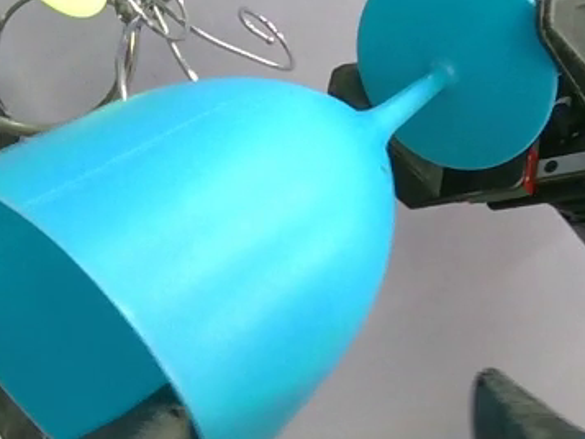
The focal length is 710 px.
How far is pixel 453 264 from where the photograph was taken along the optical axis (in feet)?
2.15

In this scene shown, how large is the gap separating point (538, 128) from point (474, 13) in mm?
44

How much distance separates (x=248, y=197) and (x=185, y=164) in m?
0.01

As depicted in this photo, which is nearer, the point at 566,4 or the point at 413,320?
the point at 566,4

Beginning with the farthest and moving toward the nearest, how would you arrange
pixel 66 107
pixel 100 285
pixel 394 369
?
pixel 66 107 → pixel 394 369 → pixel 100 285

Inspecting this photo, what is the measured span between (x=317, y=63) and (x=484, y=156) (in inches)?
16.70

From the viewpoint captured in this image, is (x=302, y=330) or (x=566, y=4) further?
(x=566, y=4)

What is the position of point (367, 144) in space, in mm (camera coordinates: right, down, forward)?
(19, -18, 172)

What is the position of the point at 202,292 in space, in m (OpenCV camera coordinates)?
(-0.015, 0.013, 0.122)

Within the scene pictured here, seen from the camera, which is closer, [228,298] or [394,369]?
[228,298]

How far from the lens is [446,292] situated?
66.4cm

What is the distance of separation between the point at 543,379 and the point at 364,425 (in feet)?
0.65

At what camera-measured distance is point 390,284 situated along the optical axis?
0.68 metres

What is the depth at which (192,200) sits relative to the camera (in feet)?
0.42

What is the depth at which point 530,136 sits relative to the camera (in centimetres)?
23.8

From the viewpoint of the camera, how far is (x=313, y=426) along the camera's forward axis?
0.76m

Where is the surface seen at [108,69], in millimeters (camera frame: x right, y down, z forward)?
(-178, -145, 735)

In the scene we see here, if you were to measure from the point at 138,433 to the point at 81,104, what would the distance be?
699 mm

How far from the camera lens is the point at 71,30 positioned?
0.74 metres

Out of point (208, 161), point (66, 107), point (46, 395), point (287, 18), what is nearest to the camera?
point (208, 161)

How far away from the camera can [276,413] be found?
0.447ft

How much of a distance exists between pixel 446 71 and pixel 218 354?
14.5cm

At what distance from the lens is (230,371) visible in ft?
0.40
